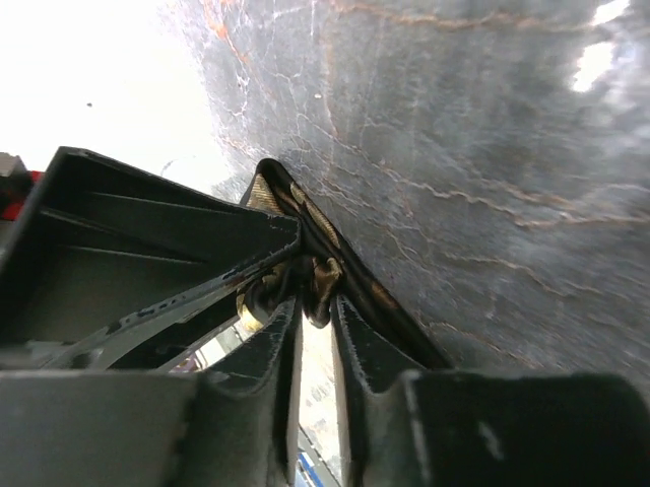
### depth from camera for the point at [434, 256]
I'd estimate 4.1 in.

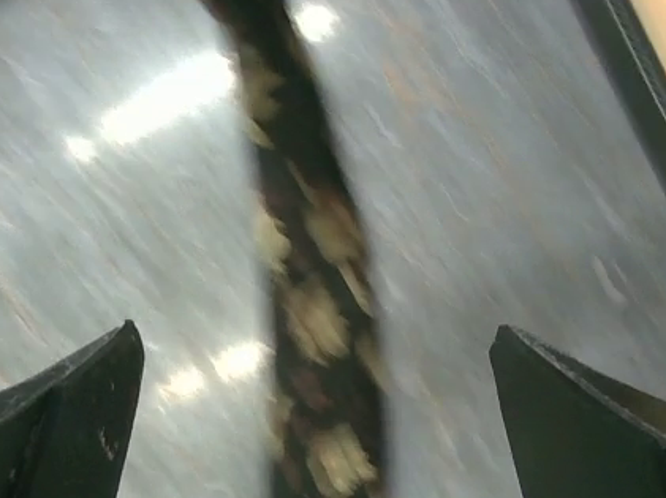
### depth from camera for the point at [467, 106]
I'd estimate 11.3 in.

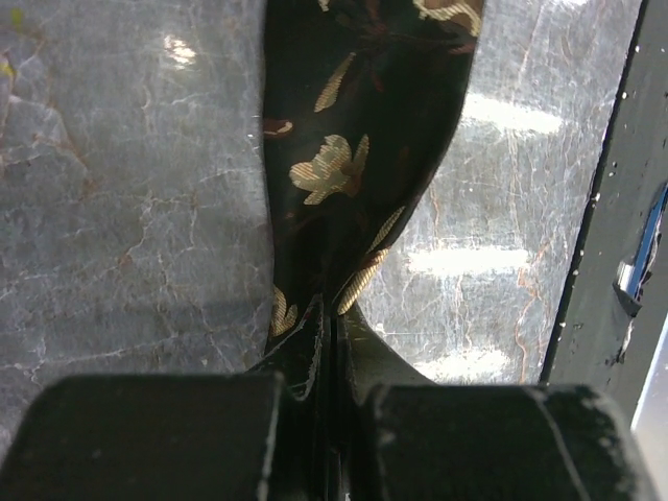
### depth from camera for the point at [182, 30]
I'd estimate 4.6 in.

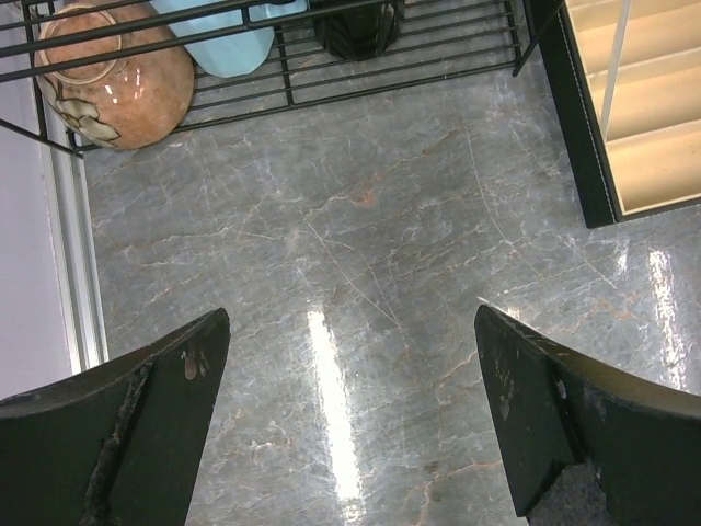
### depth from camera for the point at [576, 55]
I'd estimate 13.8 in.

